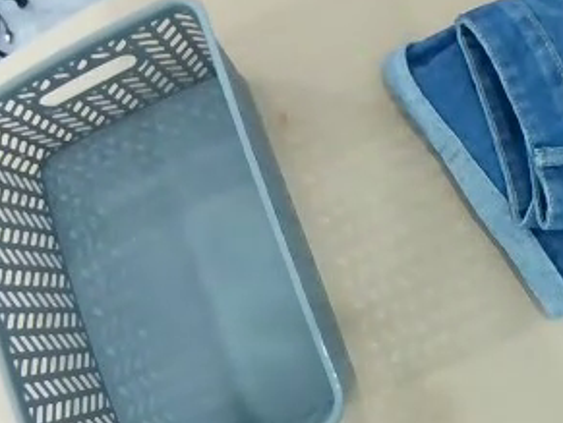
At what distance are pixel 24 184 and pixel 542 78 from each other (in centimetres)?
42.1

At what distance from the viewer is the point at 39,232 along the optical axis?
568 mm

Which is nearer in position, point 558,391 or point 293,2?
point 558,391

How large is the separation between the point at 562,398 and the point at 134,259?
1.177 ft

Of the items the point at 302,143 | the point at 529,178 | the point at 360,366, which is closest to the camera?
the point at 529,178

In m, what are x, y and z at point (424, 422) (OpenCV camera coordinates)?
(0.106, 0.159, 0.503)

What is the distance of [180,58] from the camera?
21.06 inches

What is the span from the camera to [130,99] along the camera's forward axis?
0.57 m

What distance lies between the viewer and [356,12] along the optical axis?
0.56 m

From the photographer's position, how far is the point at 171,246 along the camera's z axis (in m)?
0.57

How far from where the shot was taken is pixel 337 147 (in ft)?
1.80

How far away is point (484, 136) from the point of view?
1.595ft

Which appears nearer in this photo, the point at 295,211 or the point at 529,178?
the point at 529,178

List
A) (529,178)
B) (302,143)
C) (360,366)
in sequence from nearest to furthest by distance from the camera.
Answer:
(529,178)
(360,366)
(302,143)

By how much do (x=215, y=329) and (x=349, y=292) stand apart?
0.362 ft

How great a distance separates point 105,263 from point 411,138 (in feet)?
0.89

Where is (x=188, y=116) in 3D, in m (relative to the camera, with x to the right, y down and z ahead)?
(-0.078, -0.079, 0.579)

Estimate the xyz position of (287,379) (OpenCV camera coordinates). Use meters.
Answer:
(0.003, 0.129, 0.530)

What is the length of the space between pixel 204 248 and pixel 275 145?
10.0cm

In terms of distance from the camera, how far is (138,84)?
0.55m

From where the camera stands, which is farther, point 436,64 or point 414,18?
point 414,18

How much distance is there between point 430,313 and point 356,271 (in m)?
0.07

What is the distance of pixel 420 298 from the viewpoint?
51.7cm
